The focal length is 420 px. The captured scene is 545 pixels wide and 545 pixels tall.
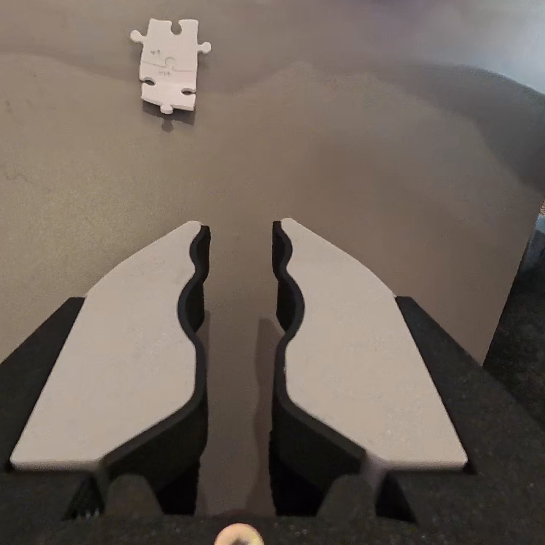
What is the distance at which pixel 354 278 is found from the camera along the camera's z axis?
0.102 m

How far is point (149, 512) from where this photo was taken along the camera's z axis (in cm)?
5.6

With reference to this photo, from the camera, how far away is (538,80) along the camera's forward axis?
0.964 feet

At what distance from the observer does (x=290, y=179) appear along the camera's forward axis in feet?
0.692

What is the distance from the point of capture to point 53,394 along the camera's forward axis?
0.071m

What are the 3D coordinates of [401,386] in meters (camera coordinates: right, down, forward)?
(0.022, 0.020, 0.076)

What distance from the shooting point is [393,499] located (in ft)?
0.209

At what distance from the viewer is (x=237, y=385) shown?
17.3 centimetres

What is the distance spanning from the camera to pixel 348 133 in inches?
9.08

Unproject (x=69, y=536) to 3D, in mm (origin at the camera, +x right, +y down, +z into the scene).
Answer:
(-24, 31, 50)

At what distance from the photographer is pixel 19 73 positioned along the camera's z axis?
0.184 meters
